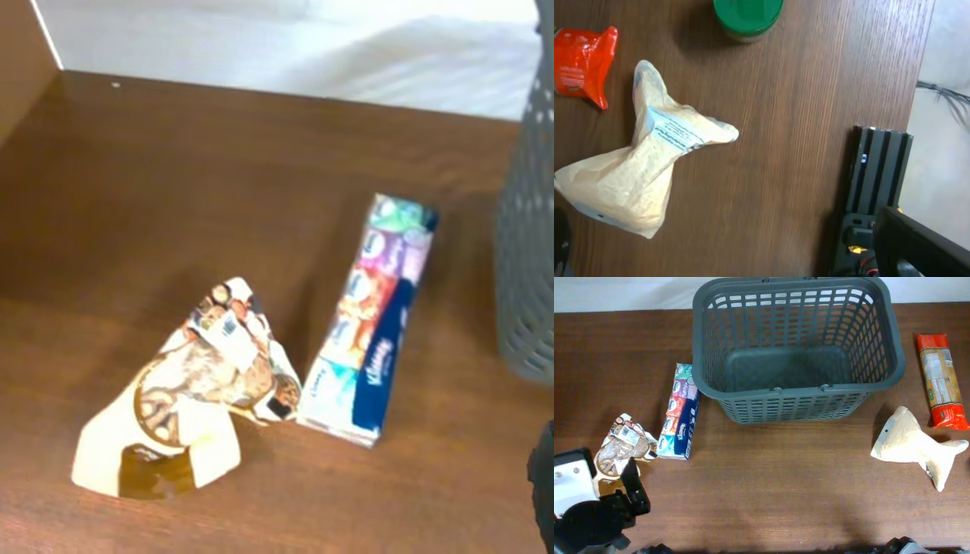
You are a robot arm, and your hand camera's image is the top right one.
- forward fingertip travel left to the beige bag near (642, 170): 0.183 metres.
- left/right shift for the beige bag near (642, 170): 0.088 metres left.
